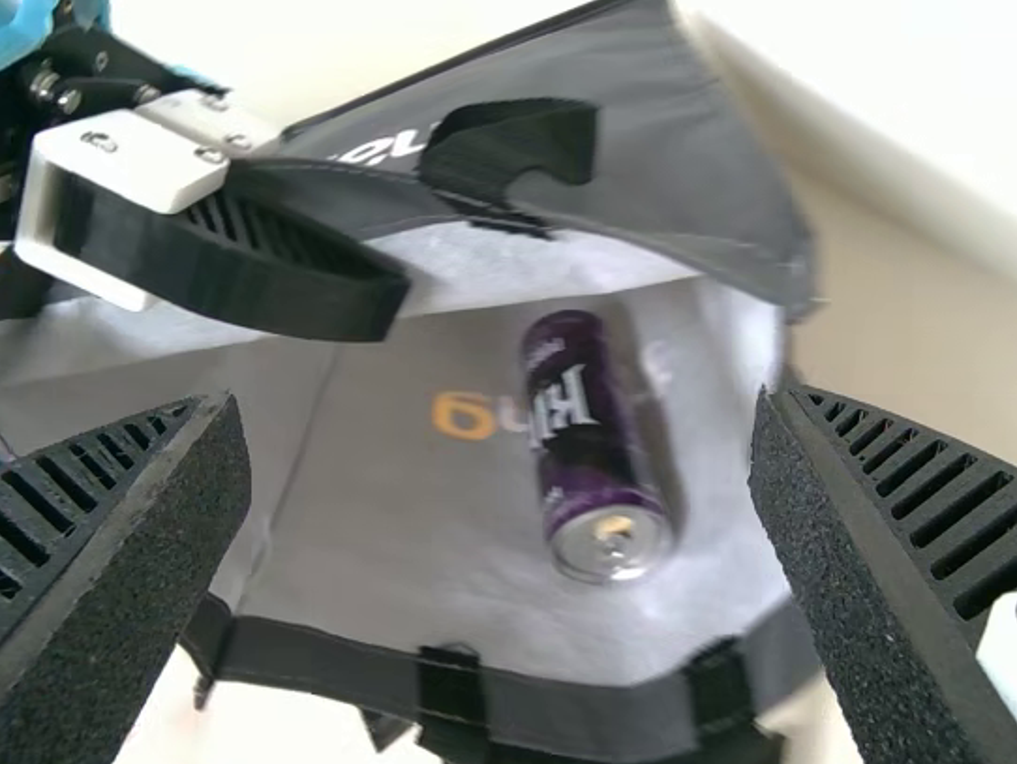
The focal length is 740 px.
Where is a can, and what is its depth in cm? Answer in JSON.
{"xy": [608, 532], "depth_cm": 32.9}
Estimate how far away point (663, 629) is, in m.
0.330
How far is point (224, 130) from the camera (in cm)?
22.3
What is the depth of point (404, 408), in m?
0.435
